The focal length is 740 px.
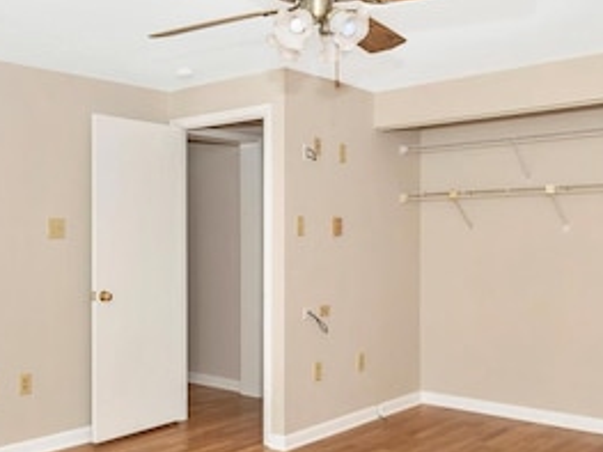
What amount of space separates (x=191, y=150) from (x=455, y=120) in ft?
8.09

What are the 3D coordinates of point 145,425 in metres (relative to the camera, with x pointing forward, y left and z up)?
(4.86, 1.06, -1.35)

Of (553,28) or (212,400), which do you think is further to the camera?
(212,400)

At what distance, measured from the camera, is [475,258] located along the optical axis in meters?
5.84

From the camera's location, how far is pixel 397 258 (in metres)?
5.82

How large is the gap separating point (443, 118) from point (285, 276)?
159 centimetres

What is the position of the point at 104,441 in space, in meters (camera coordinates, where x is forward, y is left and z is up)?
(4.58, 1.27, -1.39)

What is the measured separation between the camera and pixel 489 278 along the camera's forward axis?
227 inches

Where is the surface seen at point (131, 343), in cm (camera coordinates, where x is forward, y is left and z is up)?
(476, 113, -77)

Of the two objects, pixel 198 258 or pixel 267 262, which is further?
pixel 198 258

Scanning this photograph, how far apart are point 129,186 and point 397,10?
6.91ft

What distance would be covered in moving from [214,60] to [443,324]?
285 cm

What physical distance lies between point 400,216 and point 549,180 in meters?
1.05

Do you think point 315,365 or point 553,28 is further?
point 315,365

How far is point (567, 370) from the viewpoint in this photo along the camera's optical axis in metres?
5.43

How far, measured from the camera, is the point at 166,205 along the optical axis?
5001 millimetres

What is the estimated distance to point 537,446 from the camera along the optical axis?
4.92 meters

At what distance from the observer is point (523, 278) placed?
18.5 ft

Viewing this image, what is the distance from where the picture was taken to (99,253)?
15.0 ft

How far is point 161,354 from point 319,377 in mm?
1078

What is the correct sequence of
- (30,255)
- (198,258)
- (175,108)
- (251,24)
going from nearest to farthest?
(251,24) → (30,255) → (175,108) → (198,258)

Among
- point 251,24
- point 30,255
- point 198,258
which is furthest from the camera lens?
point 198,258

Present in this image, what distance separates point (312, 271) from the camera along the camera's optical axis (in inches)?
193
